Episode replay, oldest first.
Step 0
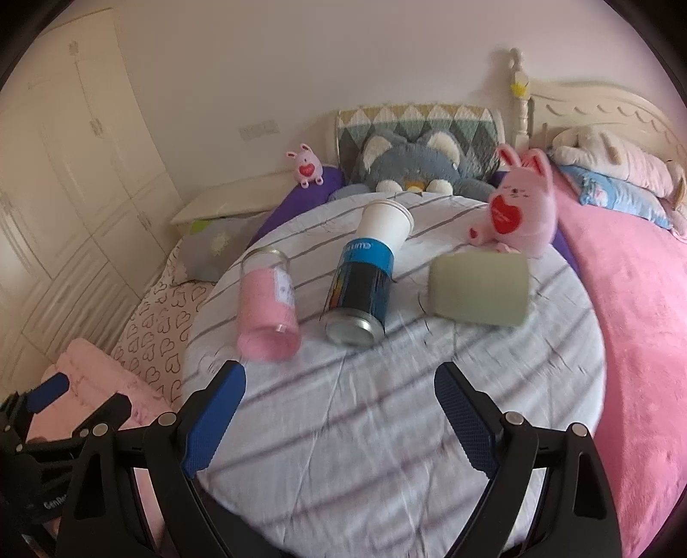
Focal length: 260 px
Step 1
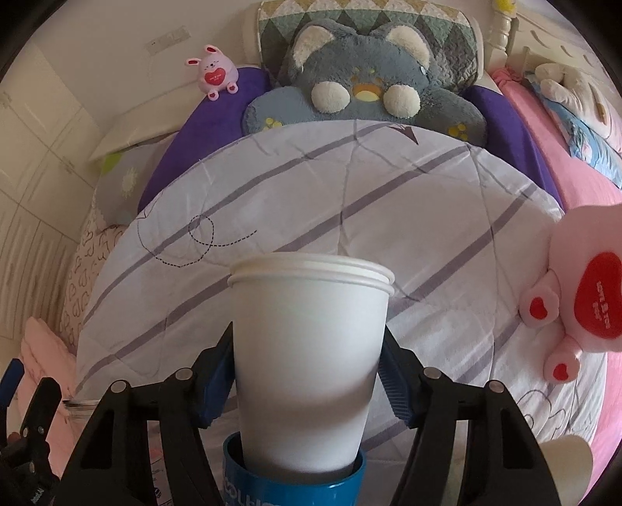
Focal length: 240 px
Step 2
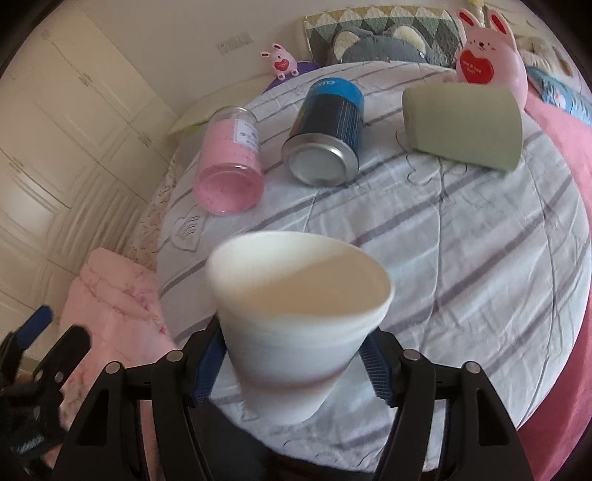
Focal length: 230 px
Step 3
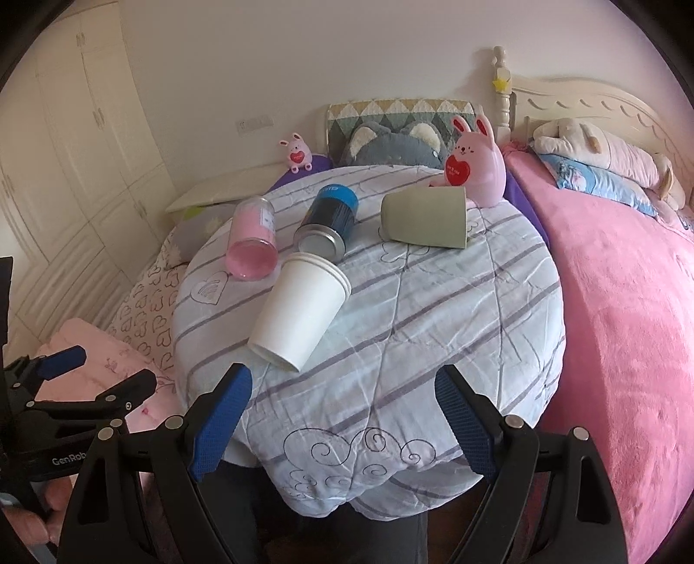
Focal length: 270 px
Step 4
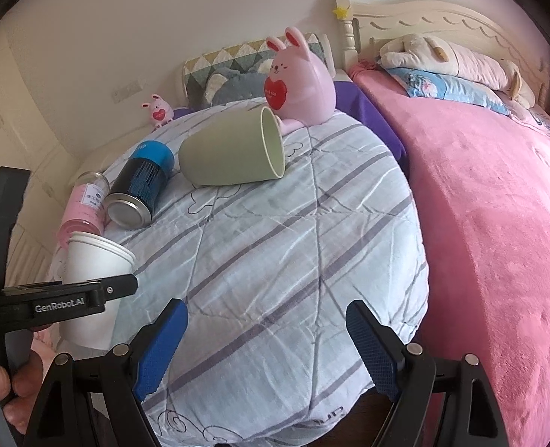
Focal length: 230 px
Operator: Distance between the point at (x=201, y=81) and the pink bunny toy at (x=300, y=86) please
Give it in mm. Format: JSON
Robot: {"estimate_mm": 861}
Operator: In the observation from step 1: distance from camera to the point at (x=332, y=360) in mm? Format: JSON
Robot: {"estimate_mm": 71}
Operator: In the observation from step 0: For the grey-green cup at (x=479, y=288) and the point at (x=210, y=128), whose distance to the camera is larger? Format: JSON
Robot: {"estimate": "point at (x=210, y=128)"}
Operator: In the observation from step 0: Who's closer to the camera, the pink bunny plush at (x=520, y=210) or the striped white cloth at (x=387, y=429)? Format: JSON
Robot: {"estimate": "striped white cloth"}
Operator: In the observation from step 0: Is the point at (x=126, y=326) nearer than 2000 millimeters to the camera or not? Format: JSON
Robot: {"estimate": true}
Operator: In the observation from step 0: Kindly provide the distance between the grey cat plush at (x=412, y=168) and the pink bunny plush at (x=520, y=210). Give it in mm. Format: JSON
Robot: {"estimate_mm": 629}
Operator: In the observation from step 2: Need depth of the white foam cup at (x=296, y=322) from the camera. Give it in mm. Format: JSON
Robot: {"estimate_mm": 68}
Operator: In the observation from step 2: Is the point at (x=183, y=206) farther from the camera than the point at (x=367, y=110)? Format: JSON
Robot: {"estimate": true}
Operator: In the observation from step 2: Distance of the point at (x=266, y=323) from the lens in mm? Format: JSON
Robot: {"estimate_mm": 68}
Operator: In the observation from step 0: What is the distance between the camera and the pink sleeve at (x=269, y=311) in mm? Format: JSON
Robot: {"estimate_mm": 247}
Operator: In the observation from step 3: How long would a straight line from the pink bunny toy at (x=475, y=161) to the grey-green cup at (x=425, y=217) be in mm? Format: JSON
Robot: {"estimate_mm": 151}
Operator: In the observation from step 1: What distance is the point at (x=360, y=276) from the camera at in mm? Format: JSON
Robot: {"estimate_mm": 75}
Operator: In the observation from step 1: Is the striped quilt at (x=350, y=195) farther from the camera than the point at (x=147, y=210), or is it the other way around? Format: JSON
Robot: {"estimate": "point at (x=147, y=210)"}
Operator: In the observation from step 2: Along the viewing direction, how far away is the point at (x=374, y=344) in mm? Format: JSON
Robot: {"estimate_mm": 83}
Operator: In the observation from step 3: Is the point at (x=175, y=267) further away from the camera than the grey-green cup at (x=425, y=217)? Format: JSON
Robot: {"estimate": true}
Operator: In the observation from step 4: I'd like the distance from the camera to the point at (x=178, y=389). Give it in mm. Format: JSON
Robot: {"estimate_mm": 121}
